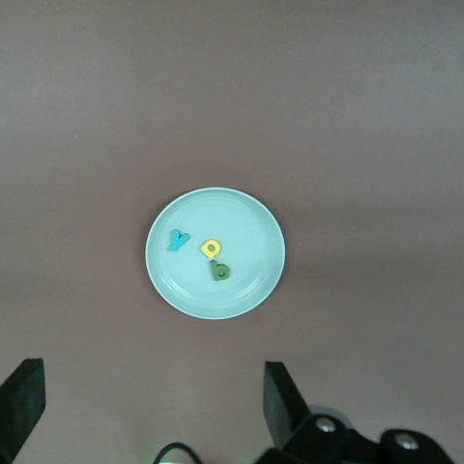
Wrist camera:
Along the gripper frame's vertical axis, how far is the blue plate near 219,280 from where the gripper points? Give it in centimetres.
5.9cm down.
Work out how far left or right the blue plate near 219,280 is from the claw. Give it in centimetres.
7.2cm right.
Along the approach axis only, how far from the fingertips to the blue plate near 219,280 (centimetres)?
Roughly 40.1cm.
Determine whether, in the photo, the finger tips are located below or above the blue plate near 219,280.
Below.
